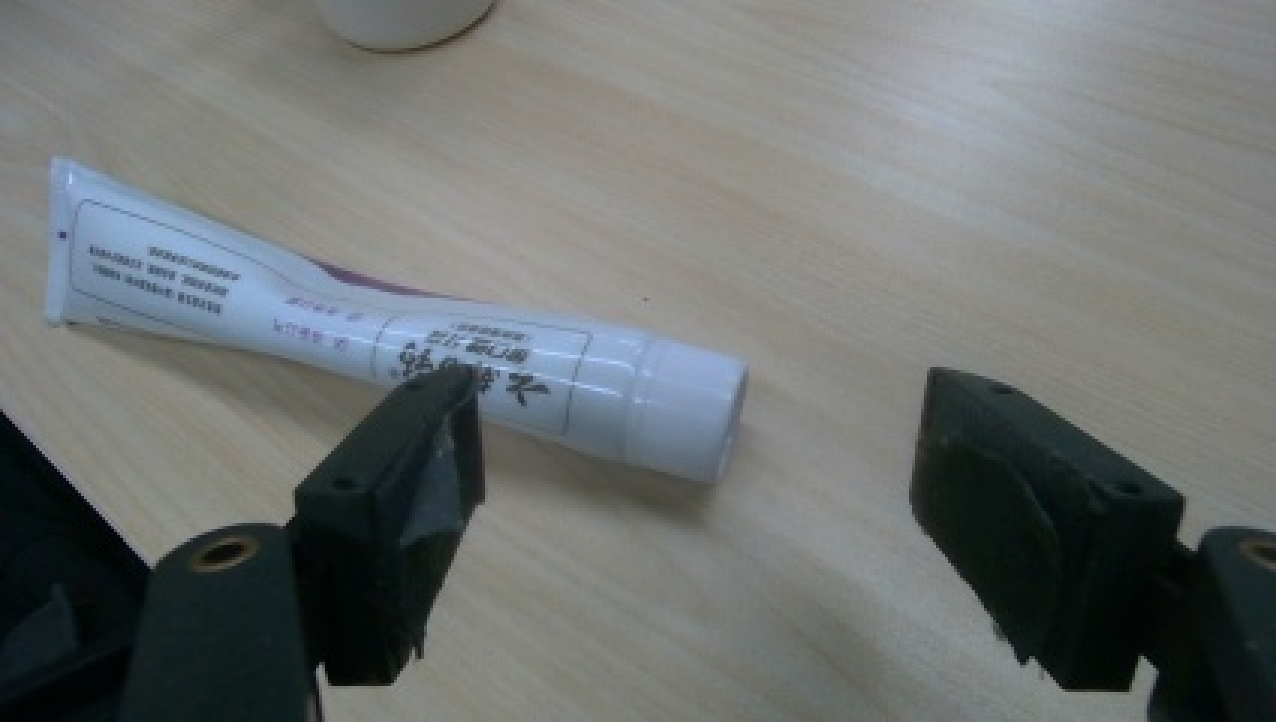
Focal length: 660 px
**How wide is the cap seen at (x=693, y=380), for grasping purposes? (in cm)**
Looks like 2.1 centimeters.

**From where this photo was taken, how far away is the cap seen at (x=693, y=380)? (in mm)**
Close to 131 millimeters.

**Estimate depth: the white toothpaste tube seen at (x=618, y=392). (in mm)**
Maybe 131 millimeters.

